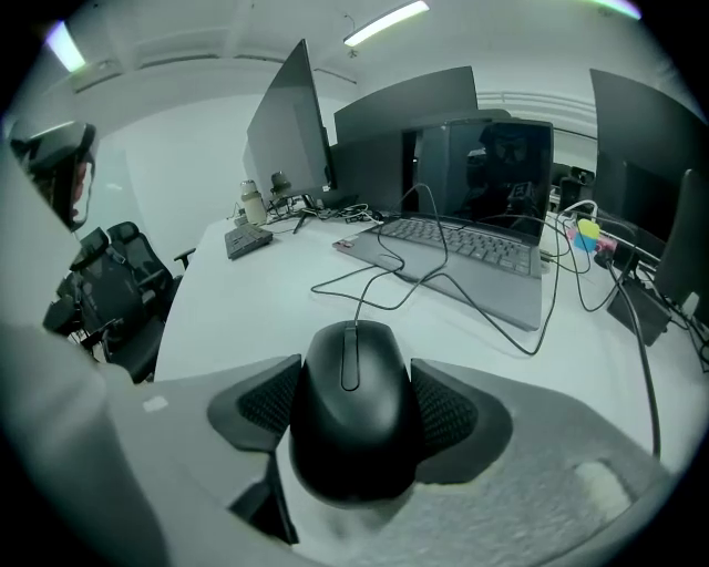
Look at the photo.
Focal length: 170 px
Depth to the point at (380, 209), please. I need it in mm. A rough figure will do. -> approx. 480mm
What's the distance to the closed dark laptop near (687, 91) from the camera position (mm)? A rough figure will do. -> can't see any closed dark laptop
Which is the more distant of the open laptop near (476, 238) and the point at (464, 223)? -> the point at (464, 223)
